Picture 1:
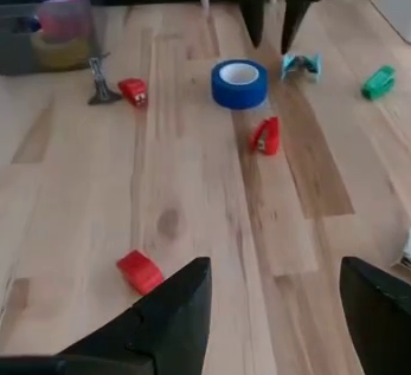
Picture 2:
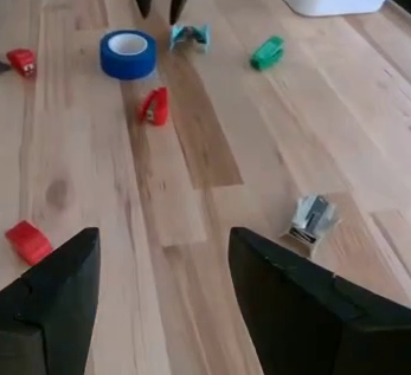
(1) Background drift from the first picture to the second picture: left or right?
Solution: Left
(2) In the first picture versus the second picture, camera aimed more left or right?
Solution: Left
